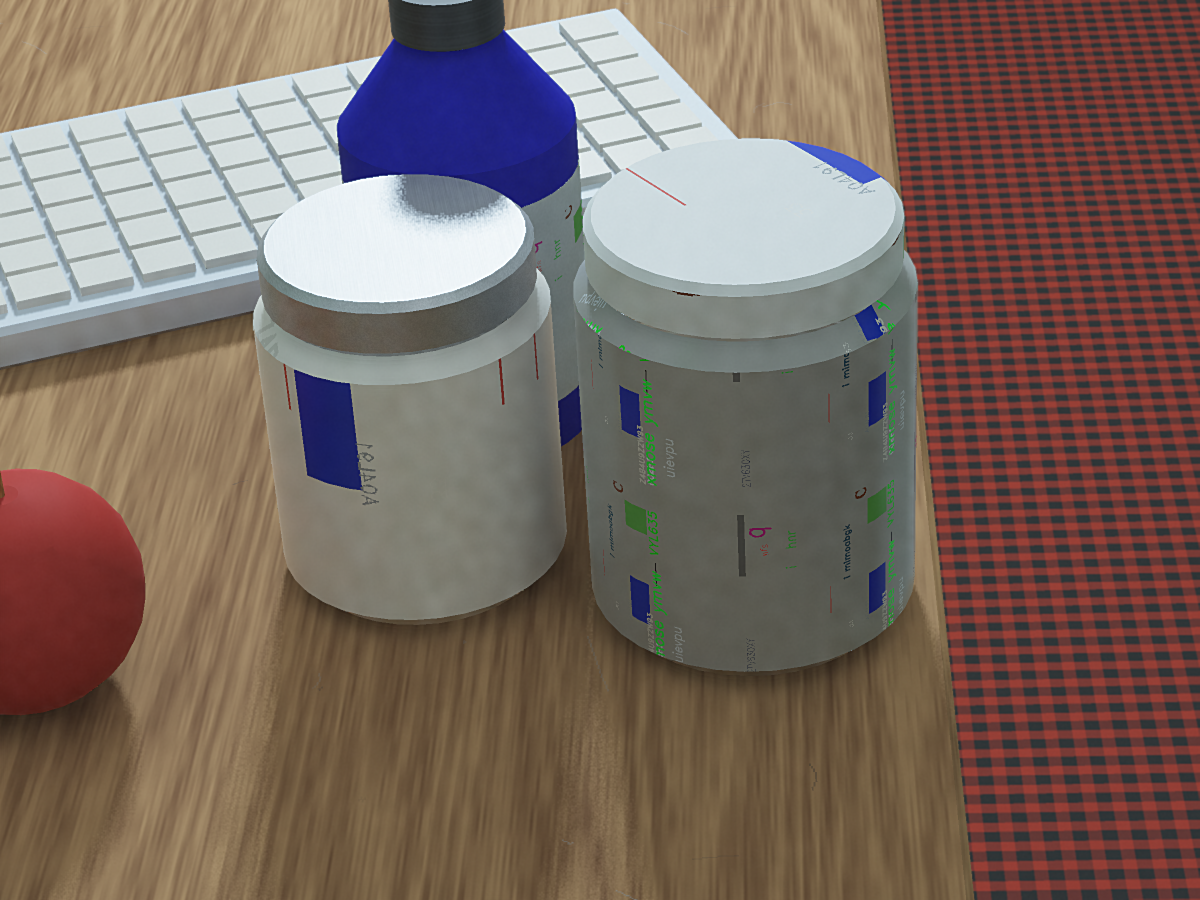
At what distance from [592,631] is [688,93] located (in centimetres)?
27.6

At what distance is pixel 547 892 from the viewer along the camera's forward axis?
0.657m

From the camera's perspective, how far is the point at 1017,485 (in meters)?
2.145

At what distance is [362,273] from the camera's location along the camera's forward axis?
0.703 meters

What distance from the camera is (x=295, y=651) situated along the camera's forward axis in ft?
2.420

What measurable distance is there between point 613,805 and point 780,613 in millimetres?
63

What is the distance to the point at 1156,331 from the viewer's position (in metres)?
2.316

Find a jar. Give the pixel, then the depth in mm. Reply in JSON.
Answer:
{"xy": [748, 404], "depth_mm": 669}

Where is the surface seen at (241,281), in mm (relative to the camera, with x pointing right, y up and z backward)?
(-107, 50, -873)

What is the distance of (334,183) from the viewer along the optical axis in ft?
2.993

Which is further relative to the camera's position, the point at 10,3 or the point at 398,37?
the point at 10,3

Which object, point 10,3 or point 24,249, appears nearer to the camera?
point 24,249

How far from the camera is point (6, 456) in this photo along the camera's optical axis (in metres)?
0.821

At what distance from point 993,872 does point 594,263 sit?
3.870ft

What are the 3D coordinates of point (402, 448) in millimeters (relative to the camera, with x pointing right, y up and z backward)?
(-48, 0, -708)

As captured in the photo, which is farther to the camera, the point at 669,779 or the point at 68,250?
the point at 68,250

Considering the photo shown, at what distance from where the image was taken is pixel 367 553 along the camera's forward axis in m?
0.727

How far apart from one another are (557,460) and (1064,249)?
5.716 feet
